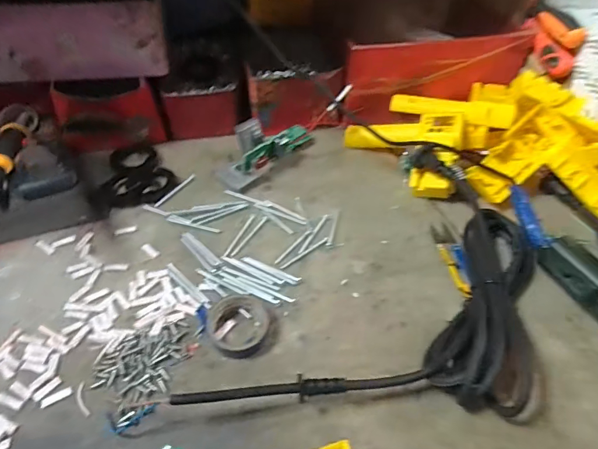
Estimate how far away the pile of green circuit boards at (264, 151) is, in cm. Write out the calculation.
Endpoints: (223, 183), (303, 127)
Real size ≈ 12.8 cm
Size in the image = √((303 - 223)² + (183 - 127)²) = 98 px
Focal length ≈ 390 px
Distance = focal length × real size / size in the image = 390 × 12.8 / 98 = 50.9 cm
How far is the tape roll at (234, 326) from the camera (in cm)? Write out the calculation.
Endpoints: (206, 326), (270, 326)
Real size ≈ 5.7 cm
Size in the image = 270 - 206 = 64 px
Distance = focal length × real size / size in the image = 390 × 5.7 / 64 = 34.7 cm
